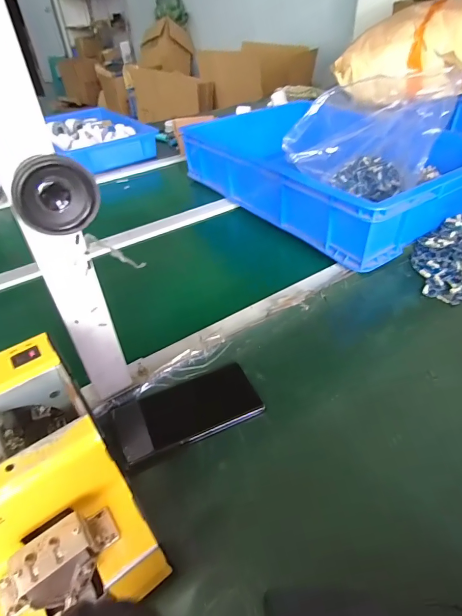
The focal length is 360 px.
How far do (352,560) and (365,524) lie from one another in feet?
0.115

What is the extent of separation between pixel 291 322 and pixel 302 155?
0.275m

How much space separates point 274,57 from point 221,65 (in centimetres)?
31.4

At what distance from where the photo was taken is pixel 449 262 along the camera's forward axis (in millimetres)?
577

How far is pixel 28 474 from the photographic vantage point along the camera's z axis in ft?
0.717

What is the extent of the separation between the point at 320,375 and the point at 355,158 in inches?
20.08

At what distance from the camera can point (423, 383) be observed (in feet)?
1.423

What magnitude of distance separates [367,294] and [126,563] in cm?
46.6

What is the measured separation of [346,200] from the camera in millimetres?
547

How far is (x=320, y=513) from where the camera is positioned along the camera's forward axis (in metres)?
0.340

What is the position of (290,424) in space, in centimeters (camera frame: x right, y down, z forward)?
(6.7, 13.1, 40.0)

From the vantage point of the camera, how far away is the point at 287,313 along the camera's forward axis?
515 mm

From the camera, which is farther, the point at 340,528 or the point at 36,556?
the point at 340,528

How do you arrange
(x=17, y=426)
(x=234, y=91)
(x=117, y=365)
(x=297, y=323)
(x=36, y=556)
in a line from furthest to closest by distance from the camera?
(x=234, y=91) → (x=297, y=323) → (x=117, y=365) → (x=17, y=426) → (x=36, y=556)

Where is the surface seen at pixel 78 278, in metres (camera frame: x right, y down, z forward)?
(-0.135, -0.026, 0.316)

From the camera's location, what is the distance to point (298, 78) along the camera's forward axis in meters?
2.163

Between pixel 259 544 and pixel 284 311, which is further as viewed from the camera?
pixel 284 311

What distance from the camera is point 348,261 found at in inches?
23.08

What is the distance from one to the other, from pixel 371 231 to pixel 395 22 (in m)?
0.861

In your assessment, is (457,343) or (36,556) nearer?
(36,556)

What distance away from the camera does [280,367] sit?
450mm

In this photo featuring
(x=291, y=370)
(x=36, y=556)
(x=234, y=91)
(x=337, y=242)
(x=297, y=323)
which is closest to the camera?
(x=36, y=556)

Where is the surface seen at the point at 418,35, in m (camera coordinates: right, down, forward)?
(0.492, -0.716, 0.933)
